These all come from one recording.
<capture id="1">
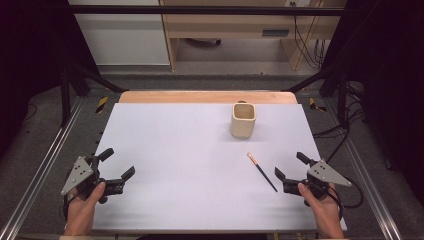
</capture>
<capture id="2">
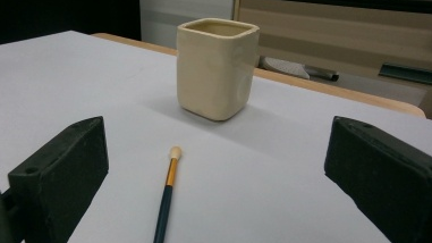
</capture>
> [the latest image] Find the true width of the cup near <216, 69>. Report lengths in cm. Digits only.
9.4
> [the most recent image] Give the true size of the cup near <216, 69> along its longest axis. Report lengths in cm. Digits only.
13.4
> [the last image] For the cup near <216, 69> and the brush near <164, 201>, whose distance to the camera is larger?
cup
